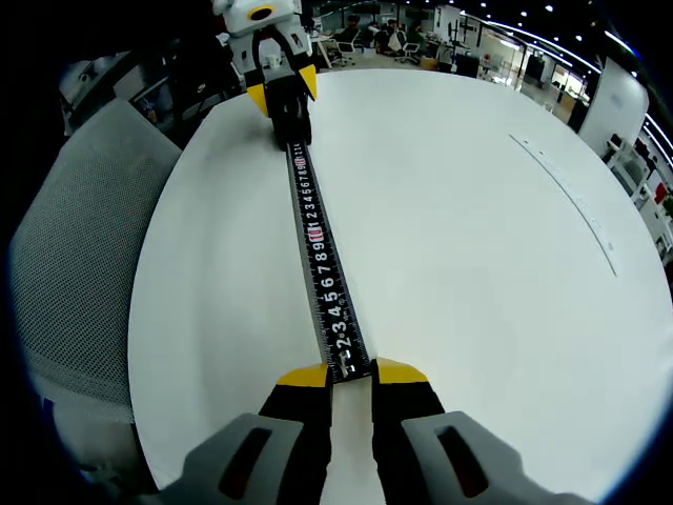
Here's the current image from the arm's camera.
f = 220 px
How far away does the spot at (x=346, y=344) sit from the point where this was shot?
roughly 11.8 centimeters

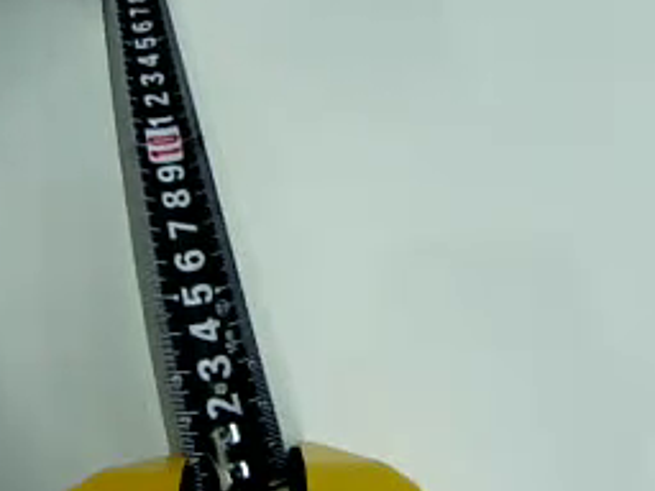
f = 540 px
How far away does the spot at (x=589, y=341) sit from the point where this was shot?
roughly 15.6 centimeters

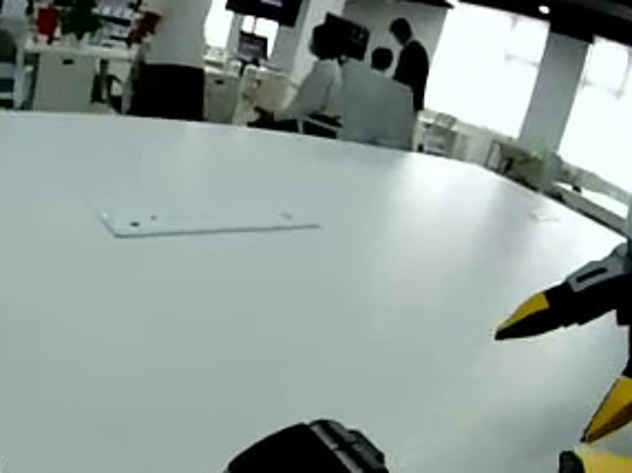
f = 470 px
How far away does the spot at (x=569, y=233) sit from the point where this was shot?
roughly 134.4 centimeters

